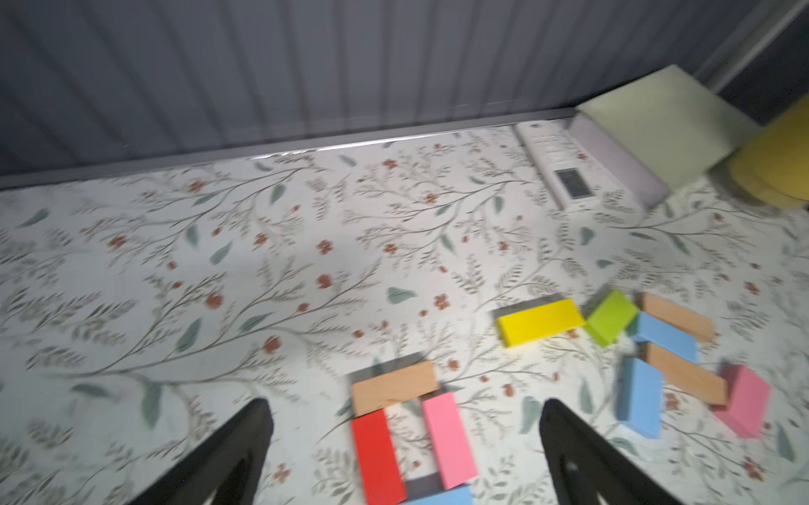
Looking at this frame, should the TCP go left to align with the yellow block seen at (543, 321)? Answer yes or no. no
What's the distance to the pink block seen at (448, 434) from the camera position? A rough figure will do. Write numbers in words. twenty-four centimetres
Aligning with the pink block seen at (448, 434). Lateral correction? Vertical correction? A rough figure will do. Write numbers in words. four centimetres to the right, fifteen centimetres down
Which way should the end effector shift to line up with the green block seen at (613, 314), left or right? right
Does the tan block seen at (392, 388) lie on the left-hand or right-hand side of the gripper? left
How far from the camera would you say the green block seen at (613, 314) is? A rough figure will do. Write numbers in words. thirty-one centimetres
